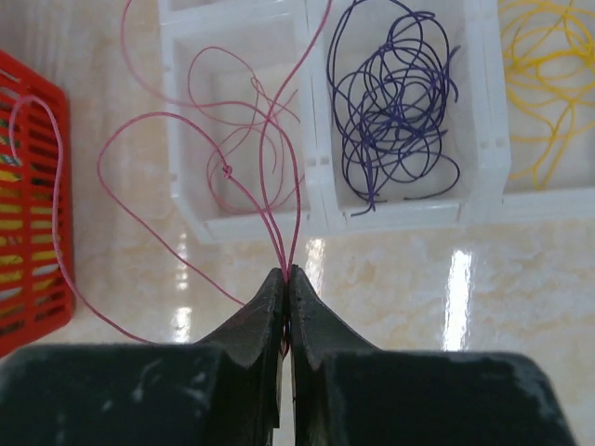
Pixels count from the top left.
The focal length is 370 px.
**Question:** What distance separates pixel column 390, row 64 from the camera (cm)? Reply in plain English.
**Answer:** In camera coordinates, pixel column 390, row 64 has a depth of 30.8 cm.

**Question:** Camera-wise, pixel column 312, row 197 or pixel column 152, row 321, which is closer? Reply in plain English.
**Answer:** In the depth comparison of pixel column 312, row 197 and pixel column 152, row 321, the closer one is pixel column 312, row 197.

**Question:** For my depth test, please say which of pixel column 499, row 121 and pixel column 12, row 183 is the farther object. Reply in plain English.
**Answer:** Of the pair pixel column 499, row 121 and pixel column 12, row 183, the one farther out is pixel column 12, row 183.

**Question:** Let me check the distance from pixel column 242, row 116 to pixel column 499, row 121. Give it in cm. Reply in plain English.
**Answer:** The distance separating pixel column 242, row 116 and pixel column 499, row 121 is roughly 22.5 cm.

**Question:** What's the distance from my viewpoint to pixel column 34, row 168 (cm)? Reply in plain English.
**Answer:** From the look of it, pixel column 34, row 168 is 34.4 cm from the camera.

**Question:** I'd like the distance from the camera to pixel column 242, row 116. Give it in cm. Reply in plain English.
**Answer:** Looking through the camera, pixel column 242, row 116 is about 35.8 cm away.

